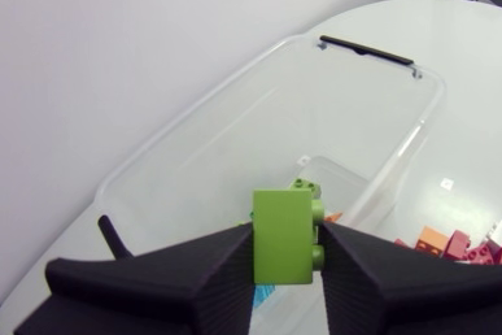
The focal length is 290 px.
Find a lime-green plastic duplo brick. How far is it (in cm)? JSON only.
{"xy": [280, 226], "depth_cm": 9.6}
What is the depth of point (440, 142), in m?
0.399
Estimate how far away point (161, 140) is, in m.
0.250
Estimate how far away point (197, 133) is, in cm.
27.4
